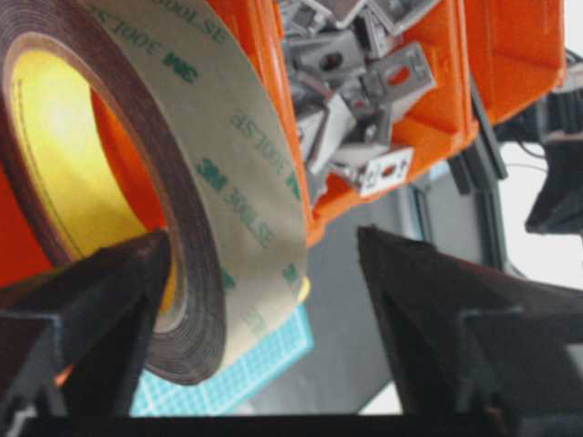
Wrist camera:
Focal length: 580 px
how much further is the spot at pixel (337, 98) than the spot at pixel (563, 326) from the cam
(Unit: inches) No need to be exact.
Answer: The spot at pixel (337, 98) is farther by 5 inches.
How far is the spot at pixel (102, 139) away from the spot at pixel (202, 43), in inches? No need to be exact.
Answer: It comes to 4 inches.
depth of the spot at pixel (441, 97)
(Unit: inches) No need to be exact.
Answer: Approximately 10 inches.
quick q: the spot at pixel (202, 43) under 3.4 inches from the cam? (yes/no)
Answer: No.
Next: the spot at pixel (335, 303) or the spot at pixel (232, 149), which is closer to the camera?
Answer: The spot at pixel (232, 149), by the look of it.
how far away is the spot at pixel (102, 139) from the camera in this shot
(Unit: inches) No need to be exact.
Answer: The depth is 8 inches.
